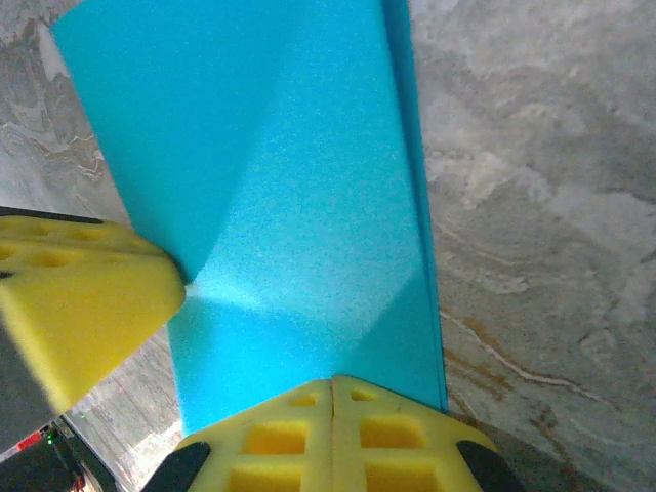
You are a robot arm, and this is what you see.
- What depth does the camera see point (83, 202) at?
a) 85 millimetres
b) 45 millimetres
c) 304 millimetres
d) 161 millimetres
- d
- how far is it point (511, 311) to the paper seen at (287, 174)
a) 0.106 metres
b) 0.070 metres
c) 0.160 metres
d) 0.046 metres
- d
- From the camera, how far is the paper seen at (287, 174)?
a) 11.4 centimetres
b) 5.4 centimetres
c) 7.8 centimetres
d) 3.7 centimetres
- c
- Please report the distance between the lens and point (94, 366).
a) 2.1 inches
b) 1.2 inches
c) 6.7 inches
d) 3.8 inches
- d
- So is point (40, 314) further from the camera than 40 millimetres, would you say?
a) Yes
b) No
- a
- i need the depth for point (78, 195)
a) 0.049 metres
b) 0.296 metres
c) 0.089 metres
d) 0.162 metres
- d
